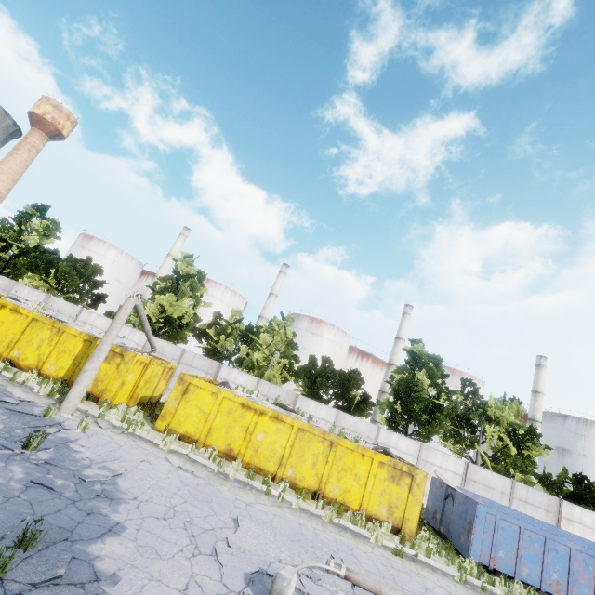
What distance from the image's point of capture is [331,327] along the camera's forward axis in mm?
52562

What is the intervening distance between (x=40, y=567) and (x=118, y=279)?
212ft

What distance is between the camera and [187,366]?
21000mm

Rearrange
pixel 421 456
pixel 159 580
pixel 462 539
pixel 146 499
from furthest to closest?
pixel 421 456 → pixel 462 539 → pixel 146 499 → pixel 159 580

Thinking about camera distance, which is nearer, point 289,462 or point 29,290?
point 289,462

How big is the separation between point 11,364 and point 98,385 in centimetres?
441

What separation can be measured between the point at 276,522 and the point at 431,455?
1456cm

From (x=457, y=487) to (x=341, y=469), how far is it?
8.53m

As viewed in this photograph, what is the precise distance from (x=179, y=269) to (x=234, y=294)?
1247 inches

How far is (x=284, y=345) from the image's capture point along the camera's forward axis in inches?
918

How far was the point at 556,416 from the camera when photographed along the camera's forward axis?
51.8 metres

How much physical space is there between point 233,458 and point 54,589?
924 cm

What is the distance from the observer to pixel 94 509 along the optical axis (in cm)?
607

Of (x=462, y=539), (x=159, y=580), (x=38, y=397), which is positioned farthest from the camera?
(x=462, y=539)

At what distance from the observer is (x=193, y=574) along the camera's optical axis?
5.40 meters

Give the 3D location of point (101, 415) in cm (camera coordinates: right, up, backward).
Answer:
(-765, -460, -1162)

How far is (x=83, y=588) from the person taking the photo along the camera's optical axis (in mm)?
4258

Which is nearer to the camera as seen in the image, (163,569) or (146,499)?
(163,569)

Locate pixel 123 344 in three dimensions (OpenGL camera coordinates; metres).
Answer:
(-9.00, -2.43, -15.37)

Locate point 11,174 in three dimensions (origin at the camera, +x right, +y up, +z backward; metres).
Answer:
(-60.00, 25.85, -62.44)

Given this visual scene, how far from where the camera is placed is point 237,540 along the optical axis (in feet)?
22.8

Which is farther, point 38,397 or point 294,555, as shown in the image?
point 38,397

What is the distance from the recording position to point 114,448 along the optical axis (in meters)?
9.48
